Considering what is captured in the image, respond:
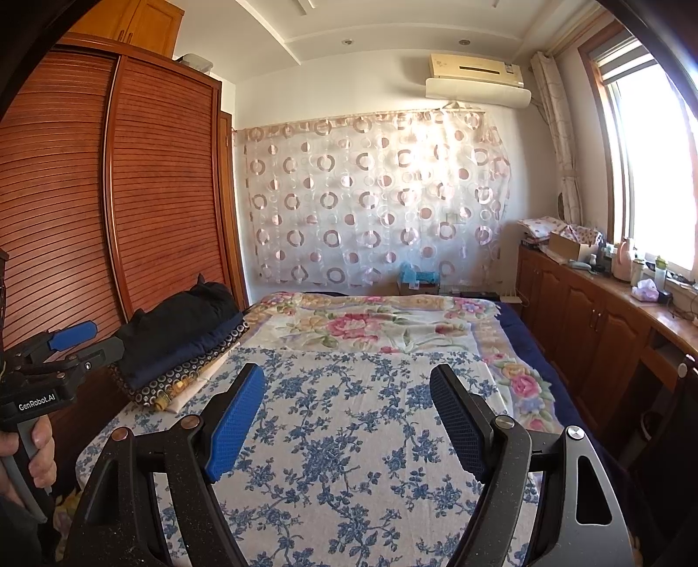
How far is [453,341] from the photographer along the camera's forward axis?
1012 millimetres

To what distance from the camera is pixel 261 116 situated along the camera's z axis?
193.8 centimetres

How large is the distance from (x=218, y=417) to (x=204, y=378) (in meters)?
0.402

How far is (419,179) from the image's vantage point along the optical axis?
74.70 inches

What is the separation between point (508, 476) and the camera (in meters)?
0.054

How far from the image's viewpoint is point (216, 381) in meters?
0.421

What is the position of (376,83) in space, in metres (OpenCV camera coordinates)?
(0.242, -1.738, 1.707)

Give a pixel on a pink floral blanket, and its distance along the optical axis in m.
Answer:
[371, 323], 1.244 m

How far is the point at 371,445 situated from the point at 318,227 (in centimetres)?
202.5

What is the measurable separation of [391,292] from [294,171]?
4.142 ft

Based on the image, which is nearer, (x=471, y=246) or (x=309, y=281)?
(x=471, y=246)

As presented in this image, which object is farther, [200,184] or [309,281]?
[309,281]

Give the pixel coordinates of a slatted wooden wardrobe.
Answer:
(87, 196)

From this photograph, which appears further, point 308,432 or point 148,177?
point 148,177

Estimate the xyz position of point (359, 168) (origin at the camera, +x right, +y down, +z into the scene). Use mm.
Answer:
(97, -1010, 1954)

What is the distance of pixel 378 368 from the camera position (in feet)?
1.455

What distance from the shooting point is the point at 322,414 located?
1.143 ft

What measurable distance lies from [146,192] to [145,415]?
0.845m

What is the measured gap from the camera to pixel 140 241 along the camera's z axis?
780mm
